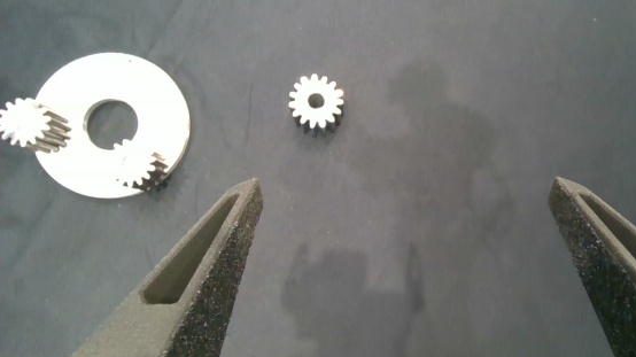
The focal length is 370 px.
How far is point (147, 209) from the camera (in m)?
0.35
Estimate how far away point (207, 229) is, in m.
0.10
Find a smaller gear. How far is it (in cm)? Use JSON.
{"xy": [316, 103], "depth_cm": 35.6}
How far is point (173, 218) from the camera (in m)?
0.35
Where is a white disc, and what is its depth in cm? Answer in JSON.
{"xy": [102, 78], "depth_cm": 34.6}
